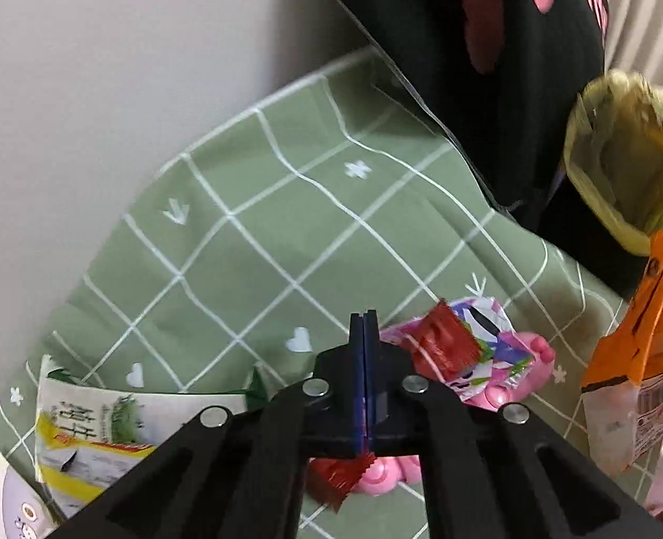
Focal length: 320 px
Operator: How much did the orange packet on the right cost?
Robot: I can't tell its price from the photo.
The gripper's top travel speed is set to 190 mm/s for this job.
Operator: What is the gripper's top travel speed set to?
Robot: It is set to 190 mm/s.
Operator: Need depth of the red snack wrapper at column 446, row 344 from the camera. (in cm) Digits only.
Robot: 14.0
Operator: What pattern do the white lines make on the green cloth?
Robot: They cross to form a grid of diamond-like checks.
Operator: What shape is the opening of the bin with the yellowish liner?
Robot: Rounded
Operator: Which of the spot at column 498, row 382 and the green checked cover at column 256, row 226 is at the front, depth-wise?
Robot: spot at column 498, row 382
